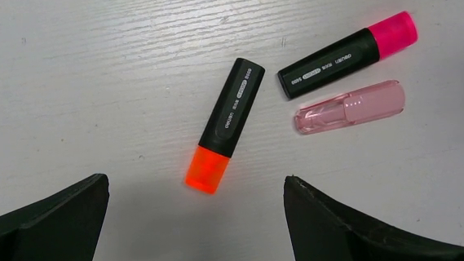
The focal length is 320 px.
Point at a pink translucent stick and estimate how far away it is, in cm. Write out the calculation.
Location: (348, 108)
Edge pixels: (295, 126), (404, 94)
Apparent size = √((404 − 295)² + (126 − 94)²) = 114 px
True size ≈ 8.7 cm
Depth = focal length × true size / apparent size = 320 × 8.7 / 114 = 24.4 cm
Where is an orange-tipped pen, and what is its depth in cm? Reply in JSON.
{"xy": [222, 124], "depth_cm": 23.9}
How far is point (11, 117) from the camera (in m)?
0.246
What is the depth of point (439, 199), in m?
0.271
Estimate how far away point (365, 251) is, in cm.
7.2
